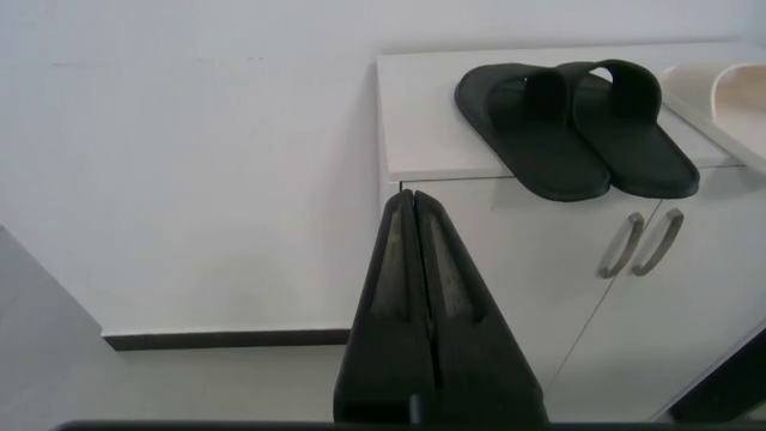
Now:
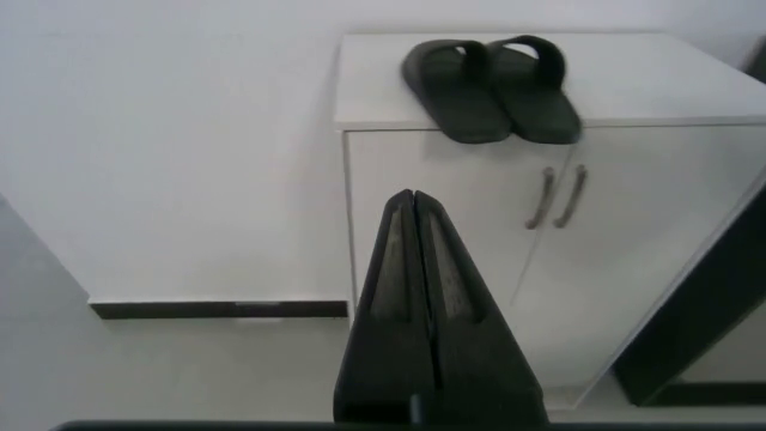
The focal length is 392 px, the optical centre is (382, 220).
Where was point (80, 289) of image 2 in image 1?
[93, 321]
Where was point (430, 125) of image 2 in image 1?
[501, 171]
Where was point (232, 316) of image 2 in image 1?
[251, 346]
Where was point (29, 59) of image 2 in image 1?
[30, 89]
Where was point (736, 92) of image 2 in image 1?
out of view
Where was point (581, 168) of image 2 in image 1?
[674, 212]
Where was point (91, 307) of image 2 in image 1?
[105, 339]
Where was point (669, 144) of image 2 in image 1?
out of view
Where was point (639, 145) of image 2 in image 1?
[750, 186]
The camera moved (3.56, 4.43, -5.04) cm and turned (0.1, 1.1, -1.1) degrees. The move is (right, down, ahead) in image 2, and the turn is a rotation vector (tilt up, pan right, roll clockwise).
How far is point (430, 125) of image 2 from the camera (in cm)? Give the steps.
Match in image 1: (501, 171)
Lens distortion: small
With the camera's turn undone = (501, 171) rotated by (-0.1, -1.1, 1.1) degrees = (494, 174)
Shift in x = 494 − 430 = 64 px
Pixels from centre = 494 − 382 = 112 px
Depth = (focal length × move right − pixels from centre × move ahead) / shift = (392 × 3.56 − 112 × (-5.04)) / 64 = (1395.52 − (-564.48)) / 64 = 1960 / 64 = 30.6 cm
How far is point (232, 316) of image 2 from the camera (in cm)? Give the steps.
Match in image 1: (251, 346)
Lens distortion: small
With the camera's turn undone = (251, 346) rotated by (-0.1, -1.1, 1.1) degrees = (240, 345)
Shift in y = 345 − 316 = 29 px
Pixels from centre = 345 − 220 = 125 px
Depth = (focal length × move down − pixels from centre × move ahead) / shift = (392 × 4.43 − 125 × (-5.04)) / 29 = (1736.56 − (-630)) / 29 = 2366.56 / 29 = 81.6 cm
